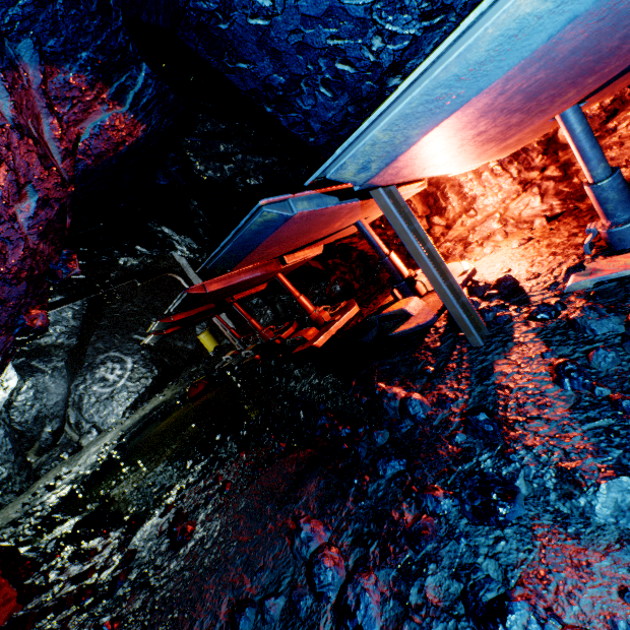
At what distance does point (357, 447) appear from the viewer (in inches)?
117

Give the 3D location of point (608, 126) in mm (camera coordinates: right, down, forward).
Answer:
(3936, -2530, 4332)

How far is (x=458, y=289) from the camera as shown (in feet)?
10.1

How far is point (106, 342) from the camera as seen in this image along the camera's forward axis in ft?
49.7

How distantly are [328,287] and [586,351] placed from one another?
25.2ft

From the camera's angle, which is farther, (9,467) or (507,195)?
(9,467)

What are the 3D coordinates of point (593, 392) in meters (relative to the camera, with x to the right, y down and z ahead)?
(1.74, 0.48, 2.02)

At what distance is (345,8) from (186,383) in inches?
541

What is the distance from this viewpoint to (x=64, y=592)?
3710mm

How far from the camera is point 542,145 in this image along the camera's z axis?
477cm

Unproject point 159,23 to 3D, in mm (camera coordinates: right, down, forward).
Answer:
(-684, -1282, 1429)

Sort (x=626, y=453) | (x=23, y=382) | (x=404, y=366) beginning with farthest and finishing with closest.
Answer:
(x=23, y=382), (x=404, y=366), (x=626, y=453)

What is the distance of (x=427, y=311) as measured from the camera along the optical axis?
4.29 metres

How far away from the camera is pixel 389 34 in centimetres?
135

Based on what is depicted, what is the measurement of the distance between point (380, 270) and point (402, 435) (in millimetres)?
5825

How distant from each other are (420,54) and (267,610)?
3.20 metres

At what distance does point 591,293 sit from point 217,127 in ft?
11.4

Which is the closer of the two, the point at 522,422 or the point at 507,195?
the point at 522,422

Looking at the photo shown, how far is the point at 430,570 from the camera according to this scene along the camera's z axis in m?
1.77

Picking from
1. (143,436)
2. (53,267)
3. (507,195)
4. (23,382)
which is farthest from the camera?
(23,382)

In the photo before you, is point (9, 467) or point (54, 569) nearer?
point (54, 569)

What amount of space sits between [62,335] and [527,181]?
16889 millimetres

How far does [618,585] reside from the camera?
132 centimetres
